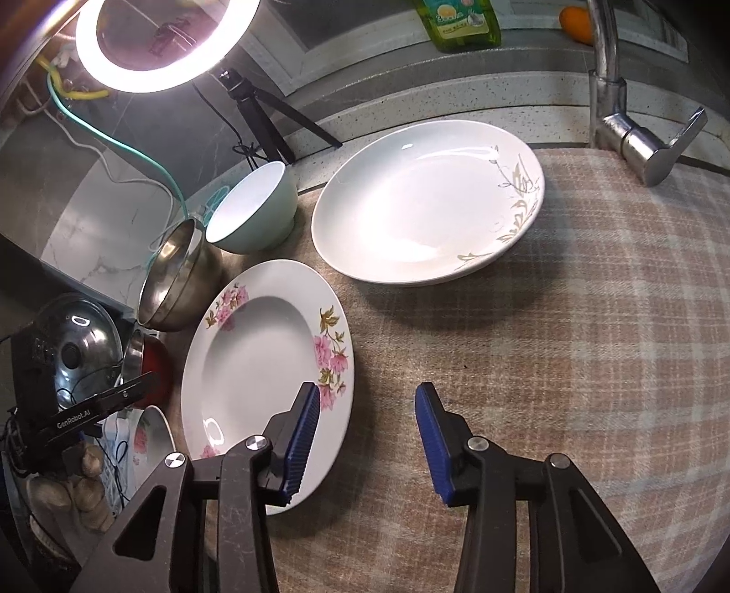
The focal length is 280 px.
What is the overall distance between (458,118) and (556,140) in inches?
5.22

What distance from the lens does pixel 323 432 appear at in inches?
6.04

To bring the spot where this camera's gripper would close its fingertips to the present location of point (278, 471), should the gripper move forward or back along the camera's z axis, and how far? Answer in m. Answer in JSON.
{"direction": "back", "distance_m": 0.063}

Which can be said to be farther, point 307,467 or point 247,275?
point 247,275

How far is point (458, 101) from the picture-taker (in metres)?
0.269

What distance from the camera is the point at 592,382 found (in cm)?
11.4

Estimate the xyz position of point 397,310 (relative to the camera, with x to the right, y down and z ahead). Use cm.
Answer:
(2.0, -0.5, 18.5)

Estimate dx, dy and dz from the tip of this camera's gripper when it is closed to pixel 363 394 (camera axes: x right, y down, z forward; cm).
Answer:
(-0.3, 1.2, 4.6)

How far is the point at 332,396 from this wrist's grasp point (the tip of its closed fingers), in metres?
0.037

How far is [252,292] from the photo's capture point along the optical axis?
0.230 m

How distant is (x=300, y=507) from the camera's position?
165 mm

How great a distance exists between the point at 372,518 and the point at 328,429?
66 millimetres

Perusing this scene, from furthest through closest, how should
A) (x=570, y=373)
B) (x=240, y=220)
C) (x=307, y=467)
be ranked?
(x=240, y=220) > (x=307, y=467) > (x=570, y=373)

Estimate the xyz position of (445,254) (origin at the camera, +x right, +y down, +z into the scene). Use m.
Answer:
(0.053, -0.043, 0.181)

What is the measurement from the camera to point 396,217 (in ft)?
0.714

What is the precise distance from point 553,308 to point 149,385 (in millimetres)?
310

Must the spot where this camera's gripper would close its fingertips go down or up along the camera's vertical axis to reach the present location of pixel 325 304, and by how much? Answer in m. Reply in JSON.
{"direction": "up", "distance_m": 0.045}

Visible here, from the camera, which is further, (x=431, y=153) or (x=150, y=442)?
(x=150, y=442)

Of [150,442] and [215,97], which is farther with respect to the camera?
[215,97]

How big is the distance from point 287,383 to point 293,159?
1.243ft

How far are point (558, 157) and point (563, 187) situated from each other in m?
0.036

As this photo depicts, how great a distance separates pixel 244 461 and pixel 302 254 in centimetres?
21.5

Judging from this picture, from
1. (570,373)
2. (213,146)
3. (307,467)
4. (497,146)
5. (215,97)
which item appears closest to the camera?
(570,373)

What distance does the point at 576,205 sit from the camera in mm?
148

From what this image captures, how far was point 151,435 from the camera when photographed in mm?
265

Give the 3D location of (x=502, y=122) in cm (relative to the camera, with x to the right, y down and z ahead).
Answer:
(16.3, -23.4, 24.9)

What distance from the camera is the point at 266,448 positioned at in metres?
0.073
